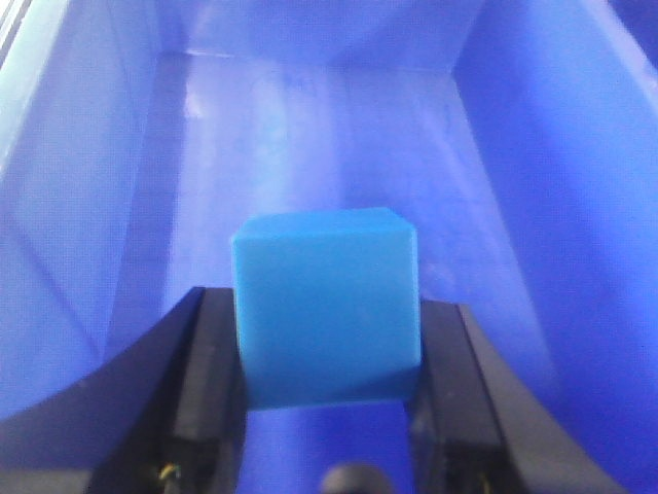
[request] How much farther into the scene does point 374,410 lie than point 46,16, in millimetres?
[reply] 71 millimetres
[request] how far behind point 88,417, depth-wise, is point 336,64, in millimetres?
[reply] 456 millimetres
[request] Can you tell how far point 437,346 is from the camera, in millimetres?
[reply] 98 millimetres
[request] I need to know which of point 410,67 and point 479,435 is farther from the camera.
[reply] Point 410,67
